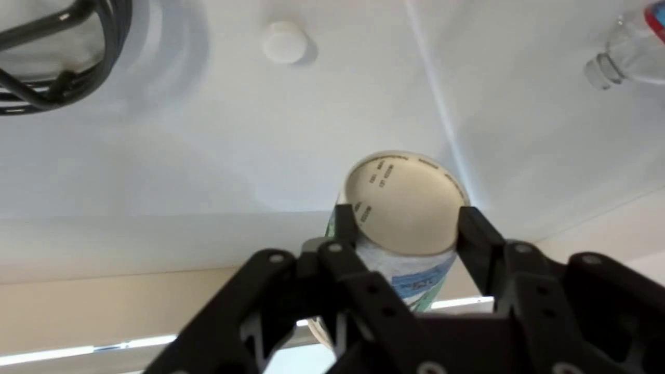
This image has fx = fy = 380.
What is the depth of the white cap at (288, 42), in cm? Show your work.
Real span ≈ 2.9 cm
Edges: (262, 42), (309, 42)
Apparent span = 309 - 262 = 47 px
Depth = focal length * real span / apparent span = 380 * 2.9 / 47 = 23.4 cm
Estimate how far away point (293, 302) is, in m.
0.116
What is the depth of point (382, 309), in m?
0.089
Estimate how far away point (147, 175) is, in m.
0.367
